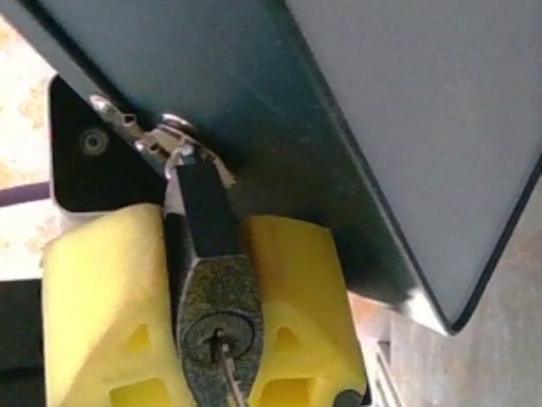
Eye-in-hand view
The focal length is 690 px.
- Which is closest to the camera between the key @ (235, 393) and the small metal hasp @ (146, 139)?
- the key
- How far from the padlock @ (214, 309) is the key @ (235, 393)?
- 1.6 cm
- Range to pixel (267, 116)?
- 10.6 cm
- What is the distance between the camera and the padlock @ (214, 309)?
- 10.1 cm
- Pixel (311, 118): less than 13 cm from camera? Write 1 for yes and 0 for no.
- 1
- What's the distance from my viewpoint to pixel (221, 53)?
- 9.5 cm
